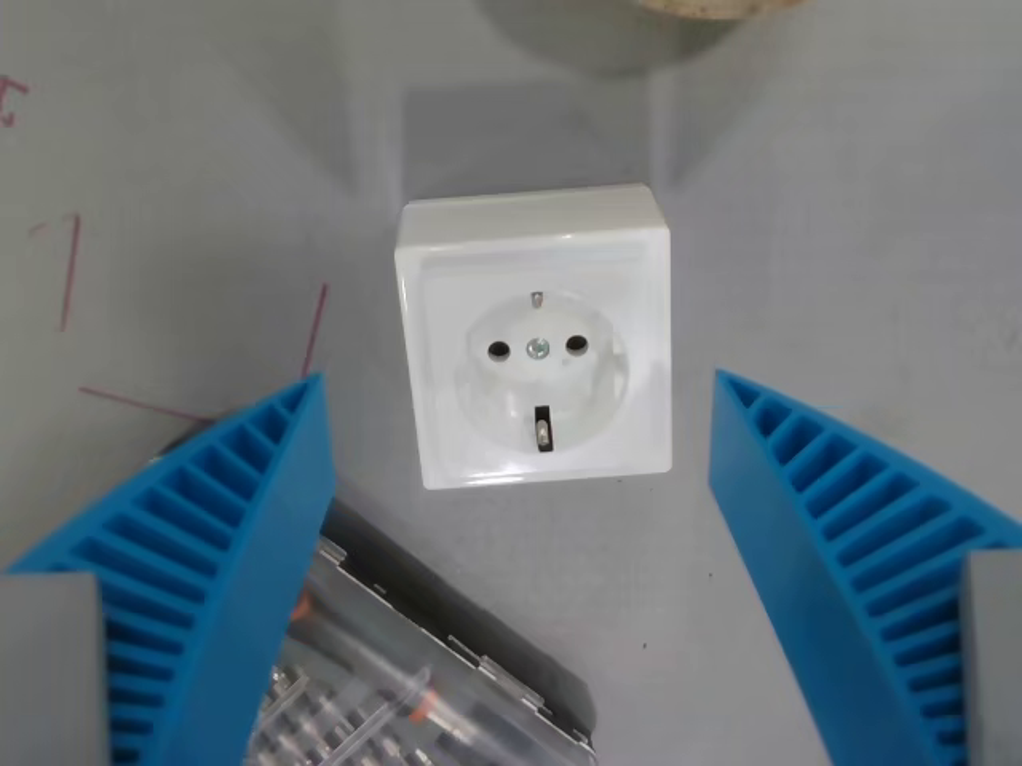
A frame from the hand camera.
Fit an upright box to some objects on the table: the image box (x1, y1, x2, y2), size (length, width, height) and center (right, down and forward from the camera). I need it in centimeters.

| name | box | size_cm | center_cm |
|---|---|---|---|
| white power socket | [396, 185, 672, 488] | [6.1, 6.0, 4.9] | [0.6, -1.5, 24.3] |

